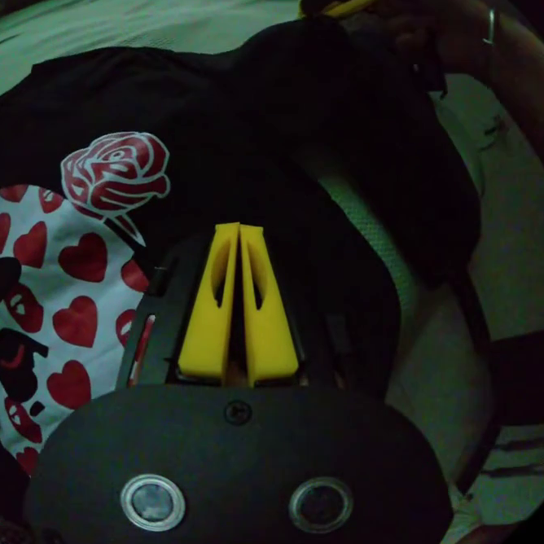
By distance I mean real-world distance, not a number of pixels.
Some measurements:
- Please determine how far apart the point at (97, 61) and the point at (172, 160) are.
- About 299 mm
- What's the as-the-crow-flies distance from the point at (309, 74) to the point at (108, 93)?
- About 305 mm
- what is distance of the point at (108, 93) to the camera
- About 215 mm
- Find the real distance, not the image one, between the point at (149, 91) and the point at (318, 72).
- About 252 mm
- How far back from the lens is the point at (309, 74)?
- About 241 mm
